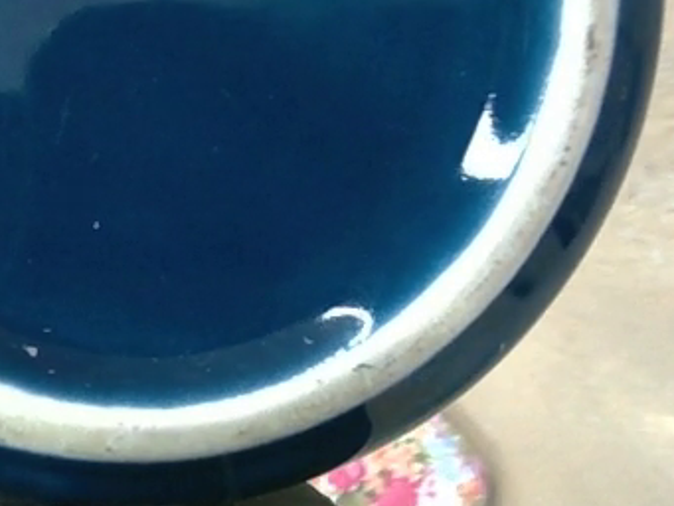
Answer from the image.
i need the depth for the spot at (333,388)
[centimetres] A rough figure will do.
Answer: 9 centimetres
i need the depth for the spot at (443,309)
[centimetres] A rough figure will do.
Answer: 9 centimetres
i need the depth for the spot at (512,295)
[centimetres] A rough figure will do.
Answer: 9 centimetres
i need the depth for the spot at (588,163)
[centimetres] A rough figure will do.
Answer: 10 centimetres
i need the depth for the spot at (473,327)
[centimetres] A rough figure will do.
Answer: 9 centimetres
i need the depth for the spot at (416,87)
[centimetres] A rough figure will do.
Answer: 10 centimetres
